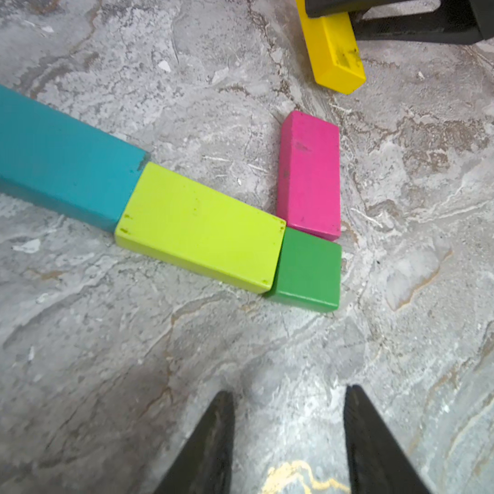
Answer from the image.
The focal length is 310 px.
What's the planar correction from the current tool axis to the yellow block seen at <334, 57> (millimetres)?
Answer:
right by 24 millimetres, then up by 88 millimetres
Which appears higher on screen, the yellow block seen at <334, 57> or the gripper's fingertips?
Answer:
the yellow block seen at <334, 57>
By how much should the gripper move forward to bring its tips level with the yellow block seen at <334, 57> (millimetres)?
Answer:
122 millimetres
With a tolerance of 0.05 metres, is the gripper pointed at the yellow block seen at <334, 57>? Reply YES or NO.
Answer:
NO
